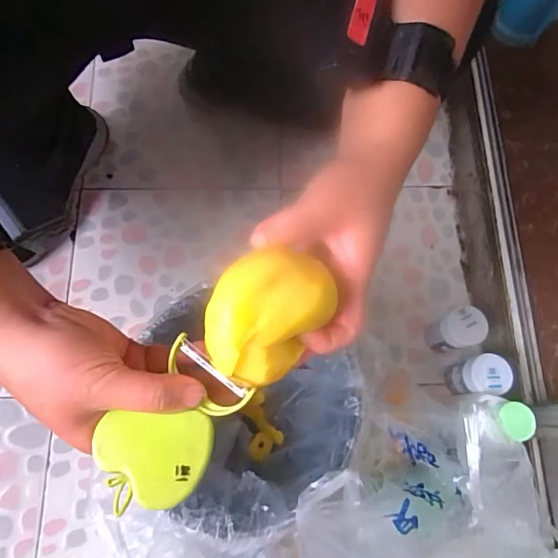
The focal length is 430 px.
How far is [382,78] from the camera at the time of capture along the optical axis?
0.916 ft

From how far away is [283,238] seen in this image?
26.0cm

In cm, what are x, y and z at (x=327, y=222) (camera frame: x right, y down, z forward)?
(2.9, -3.3, 25.5)

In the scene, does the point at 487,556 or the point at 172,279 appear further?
the point at 172,279

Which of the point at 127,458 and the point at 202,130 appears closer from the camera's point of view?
the point at 127,458

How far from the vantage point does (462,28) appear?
28.5cm

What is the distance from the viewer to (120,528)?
35.5cm

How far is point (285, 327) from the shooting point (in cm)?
22.4

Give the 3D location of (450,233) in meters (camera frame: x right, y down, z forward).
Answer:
(0.273, -0.072, 0.686)

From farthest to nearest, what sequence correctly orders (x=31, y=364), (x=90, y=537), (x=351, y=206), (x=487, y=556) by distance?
1. (x=90, y=537)
2. (x=487, y=556)
3. (x=351, y=206)
4. (x=31, y=364)

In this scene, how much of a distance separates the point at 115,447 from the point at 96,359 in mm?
49

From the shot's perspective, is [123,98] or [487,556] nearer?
[487,556]

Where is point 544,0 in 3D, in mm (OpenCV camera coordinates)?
(447, -468, 723)

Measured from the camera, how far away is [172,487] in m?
0.23

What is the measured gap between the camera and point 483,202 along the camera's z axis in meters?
0.65

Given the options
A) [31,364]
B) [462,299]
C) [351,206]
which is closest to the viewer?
[31,364]

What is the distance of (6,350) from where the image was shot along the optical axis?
0.22m

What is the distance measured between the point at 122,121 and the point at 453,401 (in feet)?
2.12

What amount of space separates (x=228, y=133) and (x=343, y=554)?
1.942 feet

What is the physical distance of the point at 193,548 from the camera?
0.36 meters

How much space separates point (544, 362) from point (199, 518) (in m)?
0.49

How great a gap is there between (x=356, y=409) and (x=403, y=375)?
23.8cm

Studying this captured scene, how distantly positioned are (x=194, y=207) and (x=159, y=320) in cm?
31.7
